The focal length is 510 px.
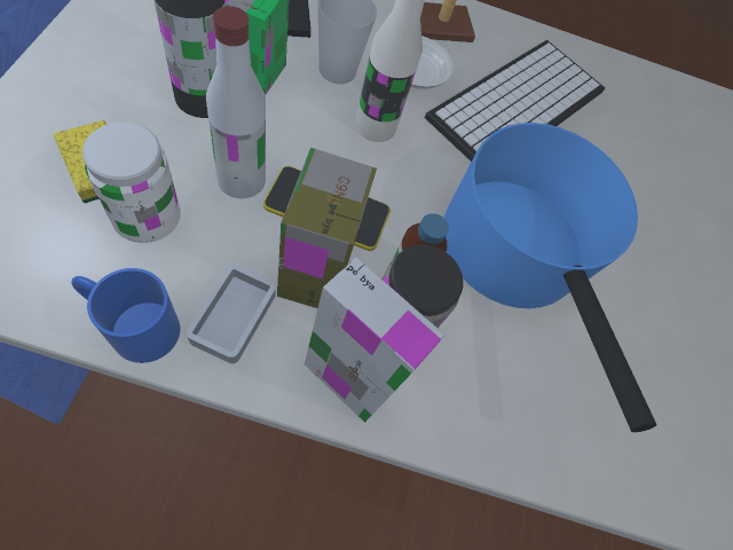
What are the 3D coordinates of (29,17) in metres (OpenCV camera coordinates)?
(-0.481, -0.367, 0.726)

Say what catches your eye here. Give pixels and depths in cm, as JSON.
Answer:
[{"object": "pot", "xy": [552, 222], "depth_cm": 69.9}, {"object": "box", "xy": [321, 225], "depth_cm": 44.8}, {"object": "jar", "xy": [132, 181], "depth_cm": 48.5}, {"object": "keyboard", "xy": [515, 97], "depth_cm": 78.1}]

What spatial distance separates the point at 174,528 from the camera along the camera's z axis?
1.17 m

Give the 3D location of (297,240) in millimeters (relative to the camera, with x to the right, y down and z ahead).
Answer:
(-63, -32, 461)

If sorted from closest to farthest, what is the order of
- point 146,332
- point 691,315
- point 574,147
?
point 146,332
point 574,147
point 691,315

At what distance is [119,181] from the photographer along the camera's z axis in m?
0.48

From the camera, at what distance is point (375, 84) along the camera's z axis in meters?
0.63

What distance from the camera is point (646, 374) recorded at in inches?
24.61

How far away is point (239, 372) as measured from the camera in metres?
0.54

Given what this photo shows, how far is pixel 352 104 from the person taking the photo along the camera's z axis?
2.411 ft

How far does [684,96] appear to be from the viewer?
88.1 centimetres

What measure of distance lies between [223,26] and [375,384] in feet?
1.09

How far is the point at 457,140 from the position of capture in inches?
28.46

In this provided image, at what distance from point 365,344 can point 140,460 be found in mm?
1061

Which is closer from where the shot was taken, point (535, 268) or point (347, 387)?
point (347, 387)

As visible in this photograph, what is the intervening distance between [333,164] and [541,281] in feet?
0.87

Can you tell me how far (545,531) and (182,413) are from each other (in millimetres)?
976

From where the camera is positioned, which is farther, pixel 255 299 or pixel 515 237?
pixel 515 237
